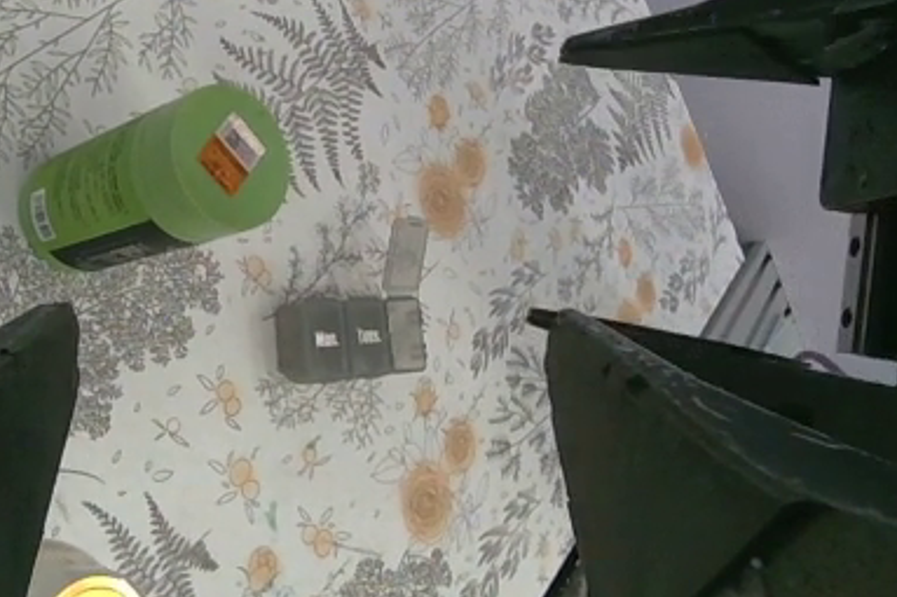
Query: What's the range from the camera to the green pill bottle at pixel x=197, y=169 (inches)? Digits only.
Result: 11.4
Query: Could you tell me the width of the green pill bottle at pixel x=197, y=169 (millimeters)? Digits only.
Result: 45
